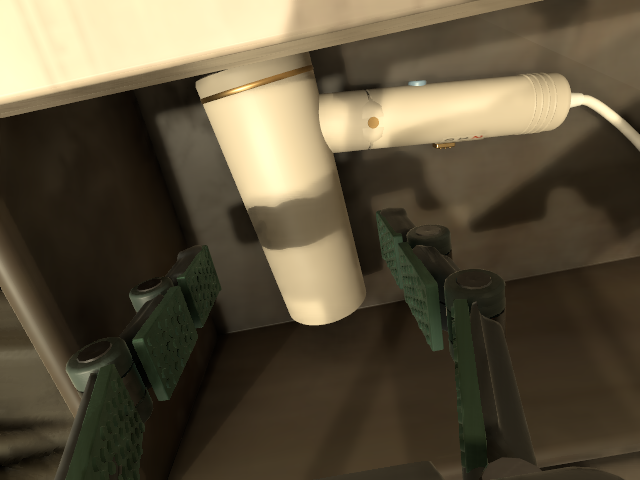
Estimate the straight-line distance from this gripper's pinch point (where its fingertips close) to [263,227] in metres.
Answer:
0.059

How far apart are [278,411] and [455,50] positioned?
0.237m

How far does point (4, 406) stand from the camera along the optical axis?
0.222 meters

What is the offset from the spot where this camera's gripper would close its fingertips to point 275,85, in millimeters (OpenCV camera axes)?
(-10, -85, 16)

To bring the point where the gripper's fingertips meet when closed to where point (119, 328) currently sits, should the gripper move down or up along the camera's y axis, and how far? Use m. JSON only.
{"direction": "down", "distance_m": 0.029}

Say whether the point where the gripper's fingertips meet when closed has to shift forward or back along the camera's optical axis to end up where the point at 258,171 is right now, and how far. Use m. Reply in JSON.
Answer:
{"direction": "forward", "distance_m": 0.032}

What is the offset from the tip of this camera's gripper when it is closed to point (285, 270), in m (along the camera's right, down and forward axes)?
(-0.010, 0.006, 0.060)

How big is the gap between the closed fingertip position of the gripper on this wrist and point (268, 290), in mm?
129

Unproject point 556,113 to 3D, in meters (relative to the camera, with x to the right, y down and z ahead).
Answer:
(0.134, -0.072, 0.221)

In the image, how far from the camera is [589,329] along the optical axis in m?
0.232

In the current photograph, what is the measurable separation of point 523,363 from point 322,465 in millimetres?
123

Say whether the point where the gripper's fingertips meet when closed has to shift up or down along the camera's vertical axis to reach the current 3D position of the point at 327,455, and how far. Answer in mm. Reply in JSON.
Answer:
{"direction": "down", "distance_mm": 92}

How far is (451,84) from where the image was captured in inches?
8.53

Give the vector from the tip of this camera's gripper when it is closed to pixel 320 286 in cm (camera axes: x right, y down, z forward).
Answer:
(1.1, 1.5, 6.1)

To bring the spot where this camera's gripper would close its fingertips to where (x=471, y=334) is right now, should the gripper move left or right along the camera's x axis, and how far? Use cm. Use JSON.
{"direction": "right", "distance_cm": 4.5}

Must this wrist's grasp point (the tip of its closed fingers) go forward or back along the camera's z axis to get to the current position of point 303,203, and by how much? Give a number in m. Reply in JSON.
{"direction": "forward", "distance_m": 0.040}

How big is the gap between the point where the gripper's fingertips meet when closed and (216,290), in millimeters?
43

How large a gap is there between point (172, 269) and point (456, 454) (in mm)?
150

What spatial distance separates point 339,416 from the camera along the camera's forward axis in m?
0.208

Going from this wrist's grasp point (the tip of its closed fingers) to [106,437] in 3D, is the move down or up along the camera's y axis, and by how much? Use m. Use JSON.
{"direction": "down", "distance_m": 0.032}
